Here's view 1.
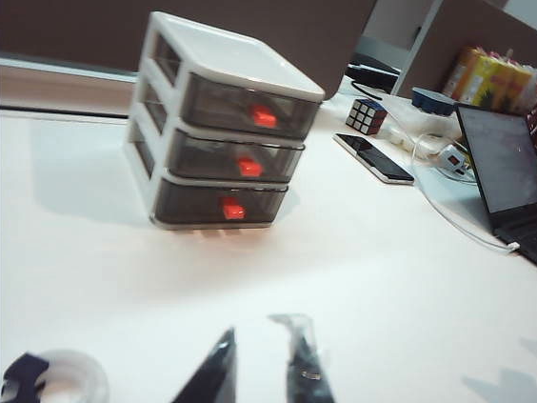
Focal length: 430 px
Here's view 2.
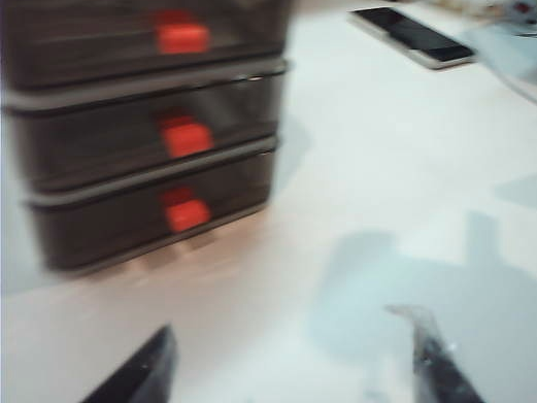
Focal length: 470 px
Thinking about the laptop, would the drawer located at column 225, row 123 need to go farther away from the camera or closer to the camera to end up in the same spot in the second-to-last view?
farther

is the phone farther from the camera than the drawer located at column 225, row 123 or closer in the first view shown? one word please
farther

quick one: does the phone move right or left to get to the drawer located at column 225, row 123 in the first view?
left

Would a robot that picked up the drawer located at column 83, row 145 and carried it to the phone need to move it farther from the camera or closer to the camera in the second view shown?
farther

